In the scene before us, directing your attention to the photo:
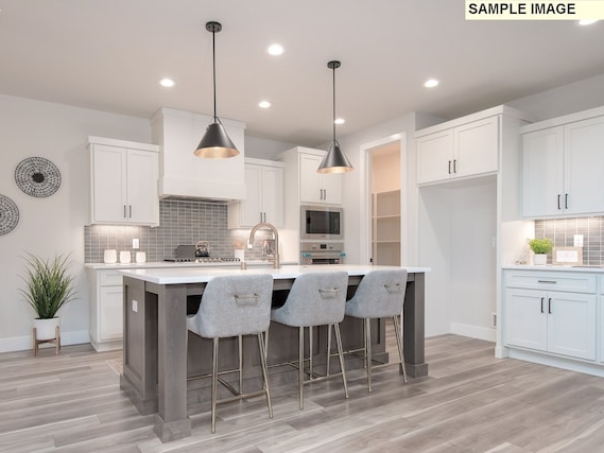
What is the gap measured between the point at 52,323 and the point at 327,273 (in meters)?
3.21

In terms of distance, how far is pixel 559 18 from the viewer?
10.0 ft

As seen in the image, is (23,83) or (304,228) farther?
(304,228)

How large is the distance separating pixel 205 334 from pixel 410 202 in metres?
3.45

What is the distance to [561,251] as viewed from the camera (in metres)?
4.21

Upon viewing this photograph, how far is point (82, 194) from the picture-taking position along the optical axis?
4888 mm

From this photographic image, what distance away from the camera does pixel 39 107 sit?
466cm

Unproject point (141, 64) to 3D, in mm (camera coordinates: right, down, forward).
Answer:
(-1428, -1446, 3724)

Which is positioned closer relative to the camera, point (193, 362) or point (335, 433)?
point (335, 433)

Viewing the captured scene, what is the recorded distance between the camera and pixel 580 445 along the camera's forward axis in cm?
235

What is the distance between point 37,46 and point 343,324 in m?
3.42

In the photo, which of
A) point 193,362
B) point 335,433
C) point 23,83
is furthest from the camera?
point 23,83

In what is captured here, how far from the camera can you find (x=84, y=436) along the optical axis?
2.37 meters

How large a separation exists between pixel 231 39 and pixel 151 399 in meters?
2.71

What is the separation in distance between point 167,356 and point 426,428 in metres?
1.58

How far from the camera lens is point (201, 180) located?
16.8 feet

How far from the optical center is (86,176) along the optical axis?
491 centimetres

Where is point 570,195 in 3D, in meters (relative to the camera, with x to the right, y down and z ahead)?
(2.51, -0.29, 4.02)

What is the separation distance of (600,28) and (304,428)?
11.7ft

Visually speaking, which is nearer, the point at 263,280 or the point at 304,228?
the point at 263,280

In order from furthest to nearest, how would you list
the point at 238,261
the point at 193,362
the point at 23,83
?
the point at 238,261 > the point at 23,83 > the point at 193,362

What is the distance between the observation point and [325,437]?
2385mm

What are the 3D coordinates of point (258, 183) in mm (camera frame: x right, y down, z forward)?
(-604, -603, 5827)
